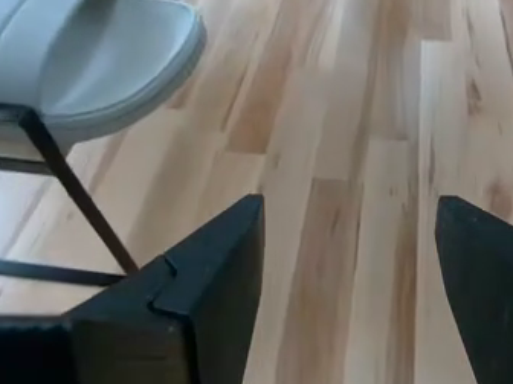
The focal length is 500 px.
[request] which way vertically in the image should the gripper go to move toward the pale slide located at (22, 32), down or up?
[reply] Up
[request] If the robot moves its gripper to the left, does the gripper head toward the pale slide?
[reply] Yes
[request] Does forward motion of 10 inches put the gripper's fingertips on the near side of the point level with the pale slide?
[reply] No
